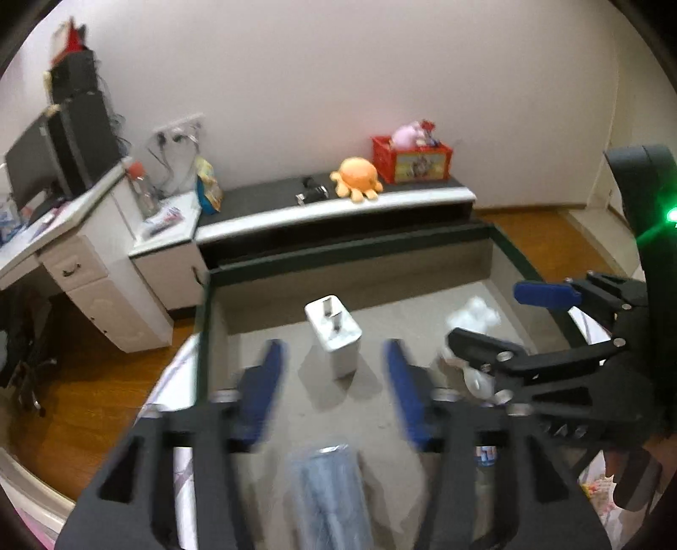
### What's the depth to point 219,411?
7.0cm

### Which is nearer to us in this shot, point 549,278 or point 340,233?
point 340,233

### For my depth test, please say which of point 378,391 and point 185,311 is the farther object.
point 185,311

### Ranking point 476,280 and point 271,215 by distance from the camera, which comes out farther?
point 271,215

